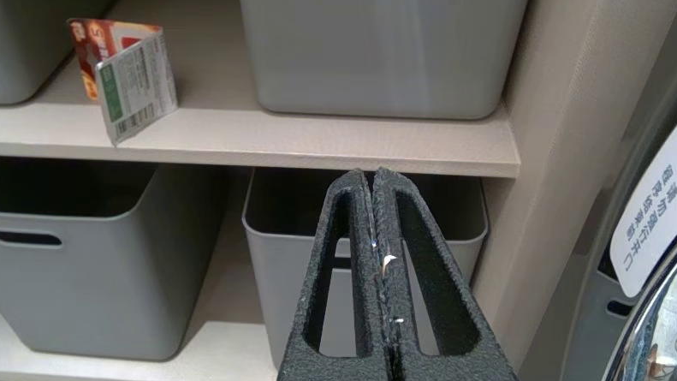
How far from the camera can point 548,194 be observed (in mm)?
438

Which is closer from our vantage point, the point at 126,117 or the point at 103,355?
the point at 126,117

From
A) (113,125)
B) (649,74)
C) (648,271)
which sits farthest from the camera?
(113,125)

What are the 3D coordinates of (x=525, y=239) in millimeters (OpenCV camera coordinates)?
(158, 41, 472)

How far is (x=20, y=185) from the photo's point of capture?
0.741m

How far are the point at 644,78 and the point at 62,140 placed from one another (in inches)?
18.73

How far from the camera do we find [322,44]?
473mm

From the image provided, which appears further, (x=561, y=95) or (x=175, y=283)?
(x=175, y=283)

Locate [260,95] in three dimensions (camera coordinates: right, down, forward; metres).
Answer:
(-0.074, -0.089, 0.518)

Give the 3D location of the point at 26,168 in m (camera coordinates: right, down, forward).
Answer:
(-0.436, -0.031, 0.756)

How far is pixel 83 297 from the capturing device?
0.675 meters

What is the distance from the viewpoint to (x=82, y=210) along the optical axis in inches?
33.51

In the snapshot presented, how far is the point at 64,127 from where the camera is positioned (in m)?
0.517

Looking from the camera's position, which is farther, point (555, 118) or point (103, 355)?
point (103, 355)

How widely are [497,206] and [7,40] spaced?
0.486 meters

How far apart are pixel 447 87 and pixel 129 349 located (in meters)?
0.561

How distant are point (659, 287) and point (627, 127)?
0.184 meters

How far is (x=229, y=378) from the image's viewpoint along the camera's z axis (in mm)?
768

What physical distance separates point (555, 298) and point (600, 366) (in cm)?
23.8

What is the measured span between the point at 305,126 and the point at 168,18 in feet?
0.961

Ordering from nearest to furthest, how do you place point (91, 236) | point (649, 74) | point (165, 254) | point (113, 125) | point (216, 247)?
1. point (649, 74)
2. point (113, 125)
3. point (91, 236)
4. point (165, 254)
5. point (216, 247)

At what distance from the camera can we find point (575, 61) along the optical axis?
1.226 feet

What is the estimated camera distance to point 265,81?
1.656 feet
